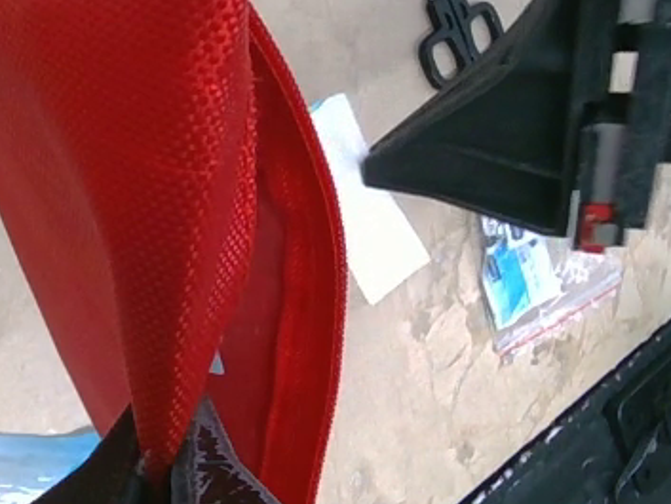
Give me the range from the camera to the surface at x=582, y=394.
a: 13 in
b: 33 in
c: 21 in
c
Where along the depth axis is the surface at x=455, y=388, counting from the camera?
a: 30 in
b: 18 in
b
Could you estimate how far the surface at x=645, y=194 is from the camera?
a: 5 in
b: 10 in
b
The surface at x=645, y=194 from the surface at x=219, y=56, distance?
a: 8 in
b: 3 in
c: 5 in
a
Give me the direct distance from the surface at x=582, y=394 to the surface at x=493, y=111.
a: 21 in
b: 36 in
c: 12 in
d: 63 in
c
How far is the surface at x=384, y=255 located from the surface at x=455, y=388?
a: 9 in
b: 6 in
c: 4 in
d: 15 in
c
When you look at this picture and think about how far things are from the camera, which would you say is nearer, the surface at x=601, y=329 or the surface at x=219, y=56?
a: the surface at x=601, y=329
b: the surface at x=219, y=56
b
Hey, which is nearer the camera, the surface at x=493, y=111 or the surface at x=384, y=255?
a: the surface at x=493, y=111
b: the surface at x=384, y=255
a
